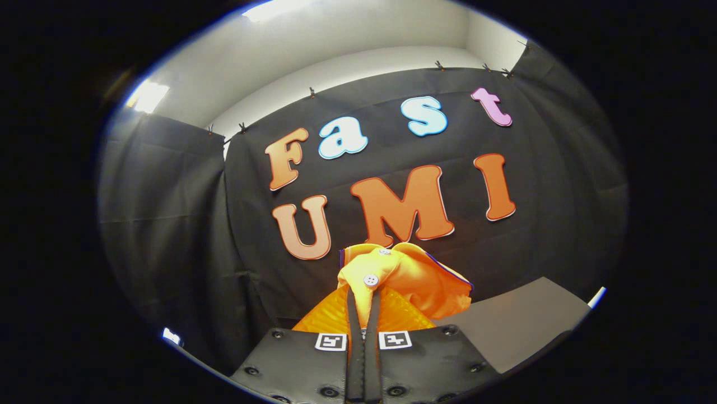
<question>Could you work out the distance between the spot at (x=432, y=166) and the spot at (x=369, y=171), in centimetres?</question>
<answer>Just about 26 cm.</answer>
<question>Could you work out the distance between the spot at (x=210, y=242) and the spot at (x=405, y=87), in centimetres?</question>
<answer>Just about 140 cm.</answer>
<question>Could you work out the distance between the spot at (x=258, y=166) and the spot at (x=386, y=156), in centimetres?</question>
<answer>Just about 76 cm.</answer>
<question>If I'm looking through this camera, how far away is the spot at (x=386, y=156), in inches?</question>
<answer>28 in, roughly.</answer>
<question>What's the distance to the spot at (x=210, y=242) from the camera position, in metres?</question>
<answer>Looks like 0.72 m.</answer>
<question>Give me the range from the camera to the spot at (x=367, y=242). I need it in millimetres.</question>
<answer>I'd estimate 737 mm.</answer>
